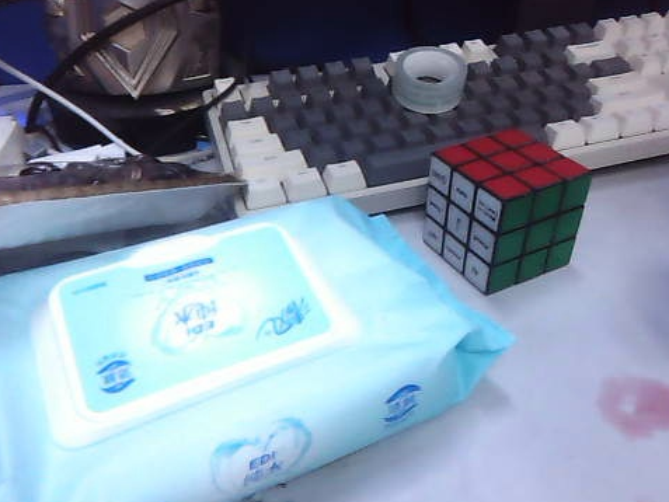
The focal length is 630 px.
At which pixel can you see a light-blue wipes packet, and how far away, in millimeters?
[154, 380], 210 millimeters

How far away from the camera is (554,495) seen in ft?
0.771

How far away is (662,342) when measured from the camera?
0.290 meters

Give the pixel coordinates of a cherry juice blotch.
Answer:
[641, 407]

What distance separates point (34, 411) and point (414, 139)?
0.785 ft

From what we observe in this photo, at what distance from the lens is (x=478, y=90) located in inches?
15.70

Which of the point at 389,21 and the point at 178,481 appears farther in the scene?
the point at 389,21

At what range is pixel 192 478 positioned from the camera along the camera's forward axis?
0.655 feet

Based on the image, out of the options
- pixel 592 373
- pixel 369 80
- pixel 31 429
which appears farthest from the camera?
pixel 369 80

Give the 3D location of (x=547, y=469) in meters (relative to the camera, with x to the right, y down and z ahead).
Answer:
(0.081, 0.083, 0.244)

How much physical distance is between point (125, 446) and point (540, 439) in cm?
15.8

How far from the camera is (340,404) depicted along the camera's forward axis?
8.47 inches

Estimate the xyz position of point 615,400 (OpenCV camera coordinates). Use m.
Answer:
(0.117, 0.062, 0.266)

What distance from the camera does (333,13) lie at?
53.2 cm

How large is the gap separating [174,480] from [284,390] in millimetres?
43

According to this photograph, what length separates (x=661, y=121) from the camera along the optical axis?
1.264 feet

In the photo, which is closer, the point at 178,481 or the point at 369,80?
the point at 178,481

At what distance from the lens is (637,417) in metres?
0.259

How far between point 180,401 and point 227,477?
29 mm
